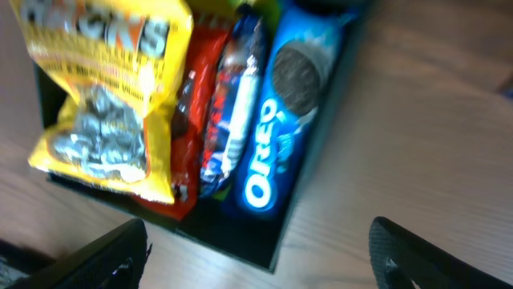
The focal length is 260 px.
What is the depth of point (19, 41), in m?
0.266
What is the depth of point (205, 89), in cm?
19.1
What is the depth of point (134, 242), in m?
0.086
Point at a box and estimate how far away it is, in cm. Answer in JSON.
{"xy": [248, 241], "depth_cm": 20.2}
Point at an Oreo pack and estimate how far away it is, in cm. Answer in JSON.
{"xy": [307, 45], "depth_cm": 15.5}
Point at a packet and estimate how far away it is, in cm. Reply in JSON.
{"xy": [241, 64], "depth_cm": 17.4}
